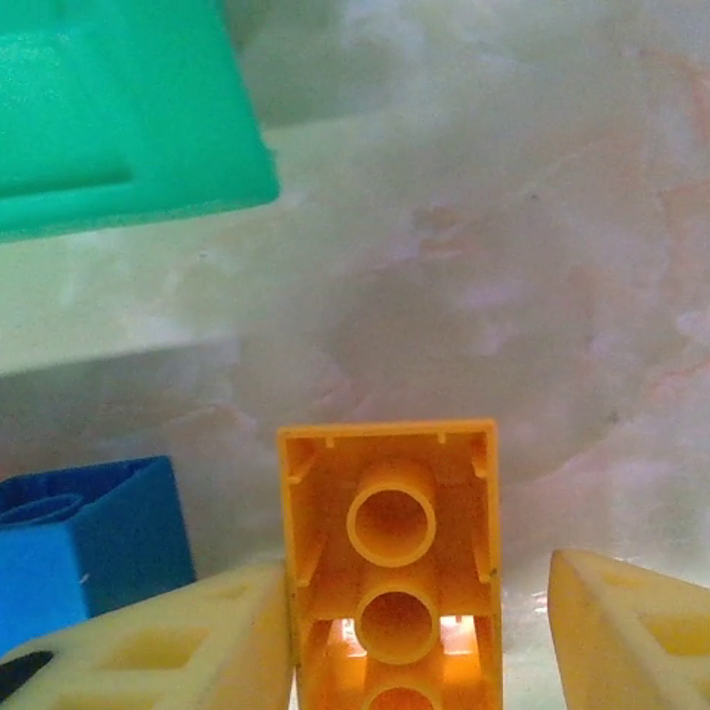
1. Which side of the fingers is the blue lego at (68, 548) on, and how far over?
0.048 m left, approximately.
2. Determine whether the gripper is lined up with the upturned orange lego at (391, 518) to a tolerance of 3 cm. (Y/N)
Y
